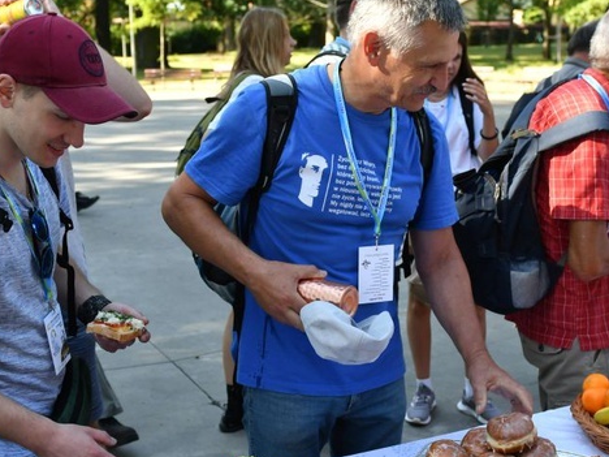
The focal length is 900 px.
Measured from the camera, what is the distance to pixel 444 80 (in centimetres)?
223

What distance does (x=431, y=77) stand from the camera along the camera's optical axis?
221 cm

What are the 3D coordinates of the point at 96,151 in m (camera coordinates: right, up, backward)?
(-3.26, 1.21, -14.30)

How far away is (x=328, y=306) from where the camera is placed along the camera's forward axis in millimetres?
1982

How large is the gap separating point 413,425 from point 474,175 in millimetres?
1983

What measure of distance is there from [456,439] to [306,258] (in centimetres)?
62

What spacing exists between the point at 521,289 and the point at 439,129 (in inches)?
25.8

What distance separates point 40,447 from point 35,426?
5 cm

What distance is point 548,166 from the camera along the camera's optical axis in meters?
2.86

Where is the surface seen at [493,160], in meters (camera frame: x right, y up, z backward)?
(0.65, 0.23, -3.07)

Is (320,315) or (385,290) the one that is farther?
(385,290)

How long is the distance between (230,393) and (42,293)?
2.71 m

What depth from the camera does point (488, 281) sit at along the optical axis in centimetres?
301

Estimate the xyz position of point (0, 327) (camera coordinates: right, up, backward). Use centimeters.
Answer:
(-68, -22, -204)

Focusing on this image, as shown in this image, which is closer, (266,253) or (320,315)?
(320,315)

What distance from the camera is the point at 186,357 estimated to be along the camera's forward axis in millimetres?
5847

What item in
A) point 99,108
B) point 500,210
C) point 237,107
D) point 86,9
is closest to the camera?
point 99,108

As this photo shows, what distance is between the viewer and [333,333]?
6.35ft

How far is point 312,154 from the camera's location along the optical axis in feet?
7.61

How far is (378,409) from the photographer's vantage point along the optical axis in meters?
2.50

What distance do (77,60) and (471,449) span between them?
1.27 m

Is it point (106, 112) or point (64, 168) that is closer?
point (106, 112)

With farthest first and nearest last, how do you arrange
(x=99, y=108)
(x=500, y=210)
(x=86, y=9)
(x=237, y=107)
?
(x=86, y=9) → (x=500, y=210) → (x=237, y=107) → (x=99, y=108)
